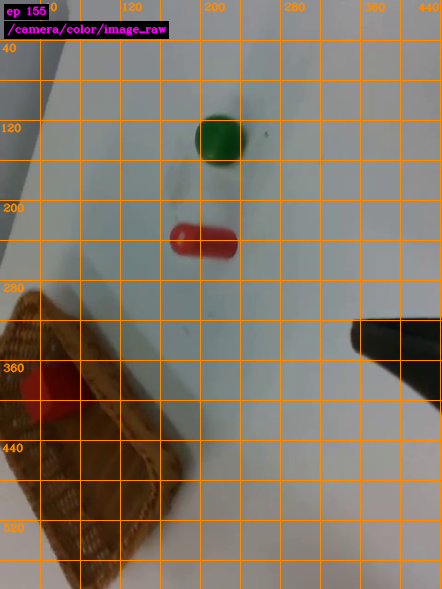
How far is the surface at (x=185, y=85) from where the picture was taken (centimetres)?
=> 55.2 cm.
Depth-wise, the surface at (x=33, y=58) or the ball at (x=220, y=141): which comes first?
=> The ball at (x=220, y=141).
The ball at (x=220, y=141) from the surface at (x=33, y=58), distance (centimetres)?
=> 36.5 cm.
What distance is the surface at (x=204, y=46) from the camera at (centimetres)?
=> 53.5 cm.
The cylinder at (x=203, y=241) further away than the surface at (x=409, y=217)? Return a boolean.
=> True
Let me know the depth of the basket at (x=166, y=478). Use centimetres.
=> 49.8 cm.
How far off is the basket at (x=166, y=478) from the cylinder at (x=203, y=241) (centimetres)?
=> 21.1 cm.
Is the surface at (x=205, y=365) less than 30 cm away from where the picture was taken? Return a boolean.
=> False
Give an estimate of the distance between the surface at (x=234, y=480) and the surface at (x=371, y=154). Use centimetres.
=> 30.6 cm.
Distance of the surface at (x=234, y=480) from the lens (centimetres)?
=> 51.1 cm.
